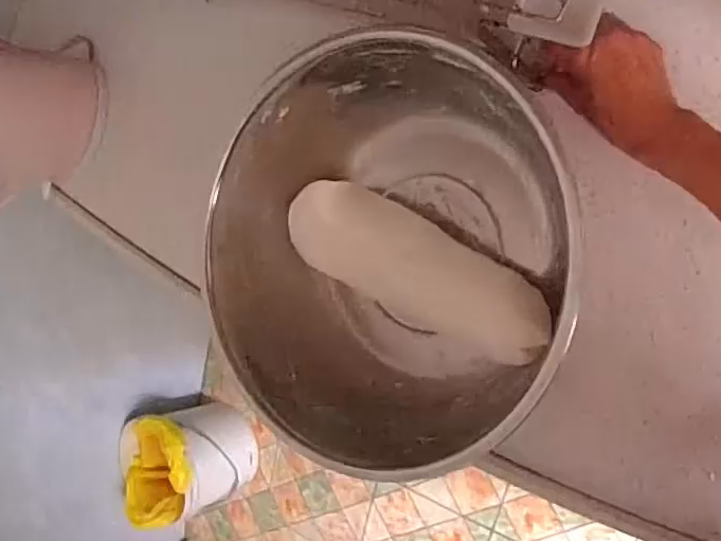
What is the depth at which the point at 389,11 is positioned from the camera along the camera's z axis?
0.499 metres

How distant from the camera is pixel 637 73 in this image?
376 millimetres

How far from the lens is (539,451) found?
0.481m

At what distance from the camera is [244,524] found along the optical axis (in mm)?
1808

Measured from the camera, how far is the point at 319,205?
1.758 feet

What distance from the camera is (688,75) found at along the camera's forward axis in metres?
0.417

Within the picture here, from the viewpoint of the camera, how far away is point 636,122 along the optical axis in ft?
1.216

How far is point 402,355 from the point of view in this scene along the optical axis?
55.6 centimetres

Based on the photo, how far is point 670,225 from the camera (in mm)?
429
